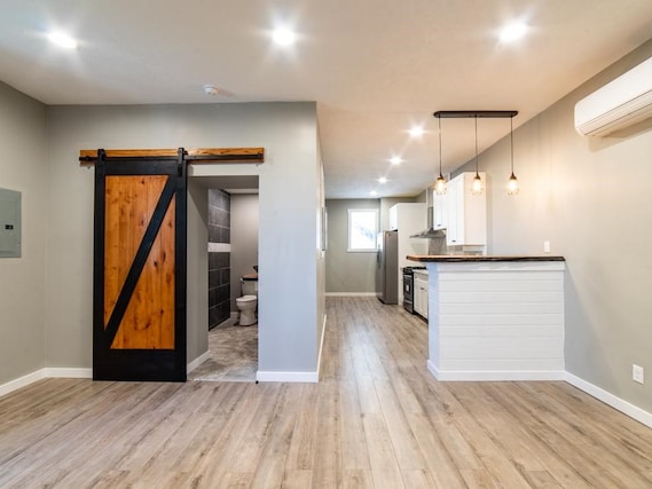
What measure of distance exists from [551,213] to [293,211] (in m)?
2.62

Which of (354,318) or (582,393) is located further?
(354,318)

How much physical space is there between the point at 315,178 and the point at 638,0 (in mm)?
2462

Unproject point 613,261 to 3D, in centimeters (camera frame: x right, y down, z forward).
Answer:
(231, 14, 260)

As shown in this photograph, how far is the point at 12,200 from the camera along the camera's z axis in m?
2.92

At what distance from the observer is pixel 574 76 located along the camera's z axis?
8.95ft

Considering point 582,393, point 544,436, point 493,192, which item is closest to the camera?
point 544,436

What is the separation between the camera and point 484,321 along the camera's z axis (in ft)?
10.4

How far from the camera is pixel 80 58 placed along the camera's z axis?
2.48 m

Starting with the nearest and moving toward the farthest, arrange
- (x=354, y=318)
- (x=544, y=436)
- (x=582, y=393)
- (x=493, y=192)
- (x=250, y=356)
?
(x=544, y=436) < (x=582, y=393) < (x=250, y=356) < (x=493, y=192) < (x=354, y=318)

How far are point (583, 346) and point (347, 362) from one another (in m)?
2.23

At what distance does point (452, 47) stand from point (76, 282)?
395 centimetres

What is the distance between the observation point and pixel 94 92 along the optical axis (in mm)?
2997

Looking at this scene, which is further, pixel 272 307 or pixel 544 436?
pixel 272 307

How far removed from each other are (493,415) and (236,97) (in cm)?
349

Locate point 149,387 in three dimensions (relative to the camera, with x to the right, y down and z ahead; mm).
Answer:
(-1628, 1323, 3019)

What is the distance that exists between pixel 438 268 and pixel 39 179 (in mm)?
3998

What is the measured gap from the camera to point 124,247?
10.4 ft

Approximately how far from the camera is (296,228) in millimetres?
3174

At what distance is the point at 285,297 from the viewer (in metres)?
3.16

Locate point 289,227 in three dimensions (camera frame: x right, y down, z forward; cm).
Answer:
(-36, -17, 318)

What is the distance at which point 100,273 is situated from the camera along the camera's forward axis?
317cm
